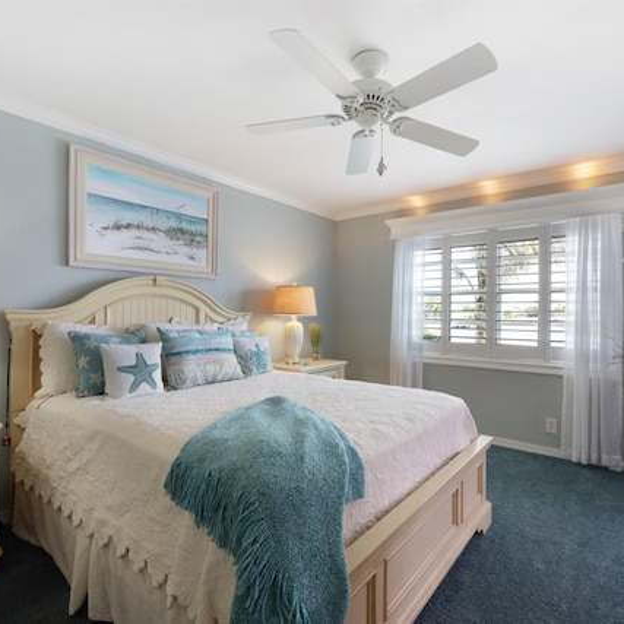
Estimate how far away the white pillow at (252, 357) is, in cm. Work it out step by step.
Edges: (250, 334), (256, 374)
Actual span ≈ 30.5 cm
Span in the image = √((256 - 250)² + (374 - 334)²) = 40 px
Focal length ≈ 380 px
Distance = focal length × actual span / span in the image = 380 × 30.5 / 40 = 289.8 cm
